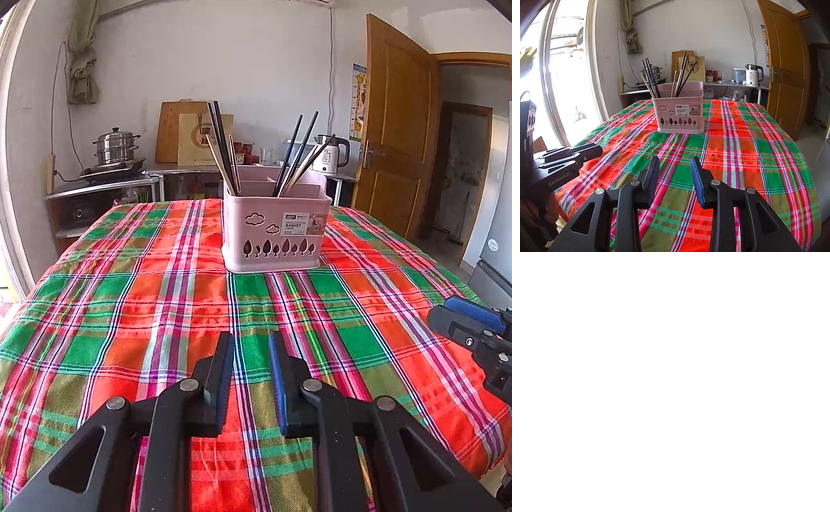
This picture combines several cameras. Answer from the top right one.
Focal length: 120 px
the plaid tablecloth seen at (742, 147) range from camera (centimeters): 25.9
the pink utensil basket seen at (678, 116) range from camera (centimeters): 34.1
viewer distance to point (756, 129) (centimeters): 32.0
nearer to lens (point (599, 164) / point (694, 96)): point (599, 164)
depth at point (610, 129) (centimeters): 43.3
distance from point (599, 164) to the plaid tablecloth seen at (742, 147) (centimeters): 36.6
